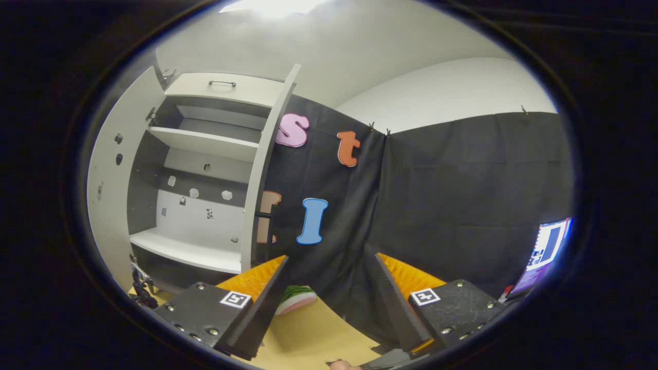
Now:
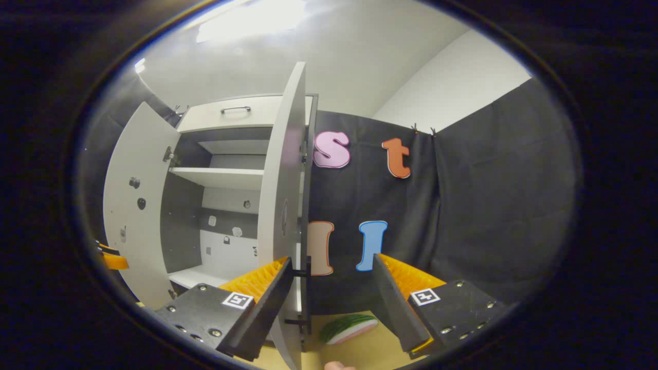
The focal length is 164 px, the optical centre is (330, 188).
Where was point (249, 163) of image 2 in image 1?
[215, 129]
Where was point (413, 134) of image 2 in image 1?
[368, 131]
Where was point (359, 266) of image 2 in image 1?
[299, 238]
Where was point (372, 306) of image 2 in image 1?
[311, 279]
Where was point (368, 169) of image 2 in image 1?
[319, 152]
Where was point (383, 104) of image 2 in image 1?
[350, 98]
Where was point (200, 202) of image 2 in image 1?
[163, 162]
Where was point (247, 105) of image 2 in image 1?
[233, 81]
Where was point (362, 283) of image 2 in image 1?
[301, 255]
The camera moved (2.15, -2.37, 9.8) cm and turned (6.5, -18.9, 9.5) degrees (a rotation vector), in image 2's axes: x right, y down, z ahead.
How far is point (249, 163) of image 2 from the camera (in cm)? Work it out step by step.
Same point in image 1: (215, 129)
Lens distortion: too large to triangulate
Depth by eye ≈ 64.4 cm
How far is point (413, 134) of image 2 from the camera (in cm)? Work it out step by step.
Same point in image 1: (368, 131)
Lens distortion: too large to triangulate
Depth by eye ≈ 92.4 cm
